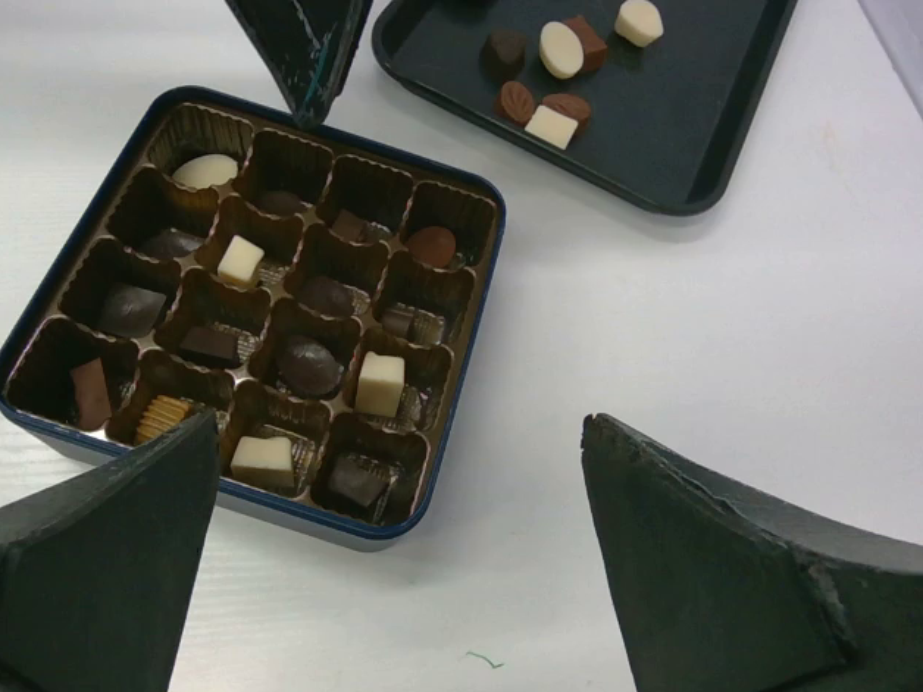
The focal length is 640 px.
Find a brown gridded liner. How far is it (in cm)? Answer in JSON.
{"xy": [401, 197], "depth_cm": 33.2}
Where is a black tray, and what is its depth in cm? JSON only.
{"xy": [675, 91], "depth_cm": 43.8}
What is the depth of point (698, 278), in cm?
38.2
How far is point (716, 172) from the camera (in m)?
0.391
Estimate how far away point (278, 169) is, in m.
0.334
